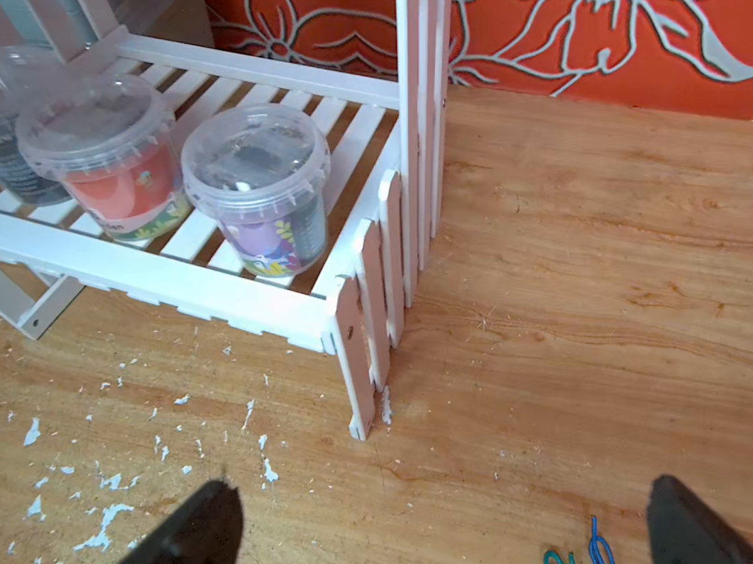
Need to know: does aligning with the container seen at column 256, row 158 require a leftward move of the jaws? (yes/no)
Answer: yes
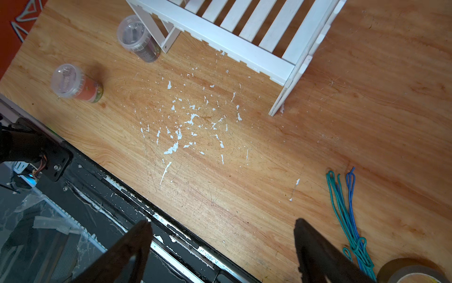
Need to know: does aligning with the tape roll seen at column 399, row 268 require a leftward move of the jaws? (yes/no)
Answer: no
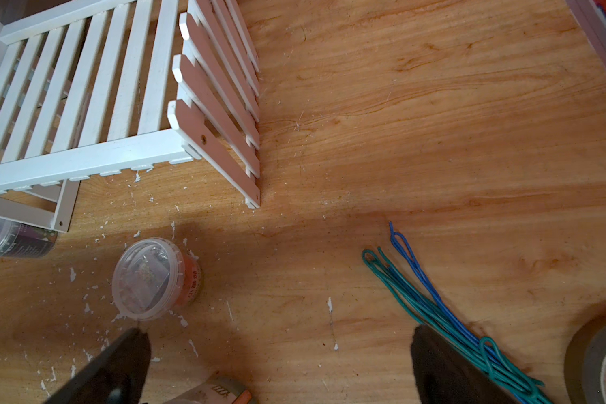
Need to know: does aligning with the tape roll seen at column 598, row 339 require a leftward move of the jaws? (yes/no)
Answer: no
